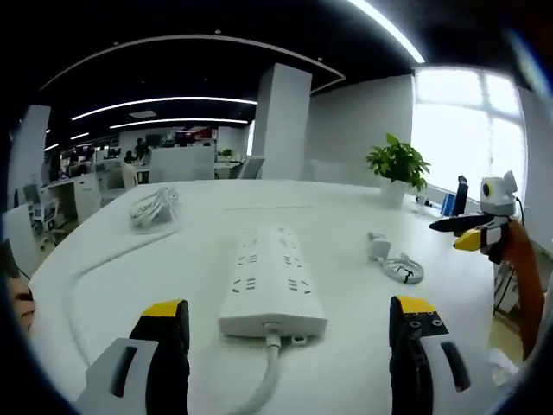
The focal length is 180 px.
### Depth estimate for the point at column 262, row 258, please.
Somewhere near 205mm.

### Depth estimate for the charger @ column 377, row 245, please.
Somewhere near 272mm.

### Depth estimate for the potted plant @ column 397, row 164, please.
Somewhere near 749mm.

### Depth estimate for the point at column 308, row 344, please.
Somewhere near 131mm.

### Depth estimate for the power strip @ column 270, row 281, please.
Somewhere near 164mm.

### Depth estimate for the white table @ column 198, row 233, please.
Somewhere near 318mm.

